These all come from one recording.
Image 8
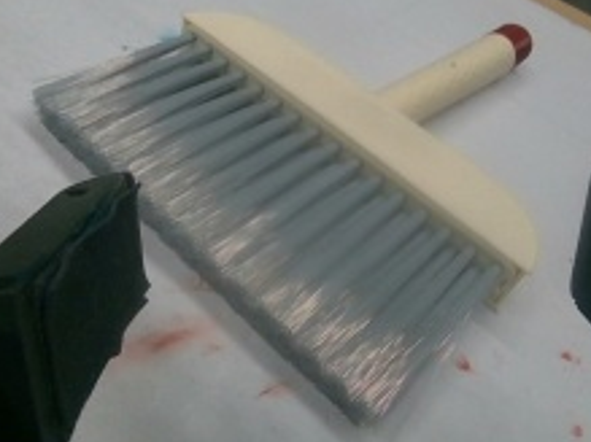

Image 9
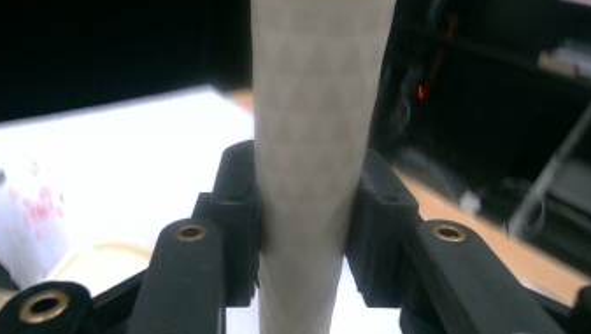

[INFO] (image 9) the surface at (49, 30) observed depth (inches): 39.0
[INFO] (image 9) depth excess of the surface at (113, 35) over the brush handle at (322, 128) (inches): 41.7
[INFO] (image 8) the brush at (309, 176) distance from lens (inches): 7.7
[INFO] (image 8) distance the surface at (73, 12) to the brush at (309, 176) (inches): 5.4
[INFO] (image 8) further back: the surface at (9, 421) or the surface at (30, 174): surface at (30, 174)
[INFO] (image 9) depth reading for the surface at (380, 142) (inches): 75.0
